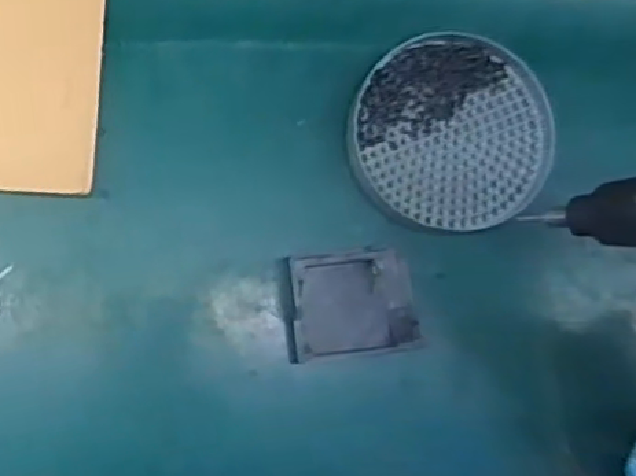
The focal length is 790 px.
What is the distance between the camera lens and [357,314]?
1.501ft

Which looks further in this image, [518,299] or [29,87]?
[518,299]

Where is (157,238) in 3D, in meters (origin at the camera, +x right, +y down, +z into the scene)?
(-0.091, 0.000, 0.438)

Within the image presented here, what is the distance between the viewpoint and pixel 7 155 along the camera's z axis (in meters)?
0.417

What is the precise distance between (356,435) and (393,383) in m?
0.036

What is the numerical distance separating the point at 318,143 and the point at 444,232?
88mm

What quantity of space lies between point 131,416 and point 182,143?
159mm

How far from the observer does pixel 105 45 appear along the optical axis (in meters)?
0.448

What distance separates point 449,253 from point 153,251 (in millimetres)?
170

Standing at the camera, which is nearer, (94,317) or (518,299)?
(94,317)

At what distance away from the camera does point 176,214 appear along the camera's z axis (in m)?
0.443

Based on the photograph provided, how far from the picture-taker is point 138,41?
45.4cm

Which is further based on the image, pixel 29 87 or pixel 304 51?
pixel 304 51

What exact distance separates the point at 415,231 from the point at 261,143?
101 mm

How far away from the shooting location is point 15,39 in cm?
43.0

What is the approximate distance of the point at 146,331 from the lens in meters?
0.435

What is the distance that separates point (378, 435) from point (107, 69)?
259 millimetres

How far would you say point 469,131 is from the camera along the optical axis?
0.482 metres

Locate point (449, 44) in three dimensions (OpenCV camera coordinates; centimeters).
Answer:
(7.4, -11.3, 48.5)

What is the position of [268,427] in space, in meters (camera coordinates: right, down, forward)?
(-0.028, 0.107, 0.443)

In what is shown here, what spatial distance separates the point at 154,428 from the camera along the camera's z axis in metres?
0.435
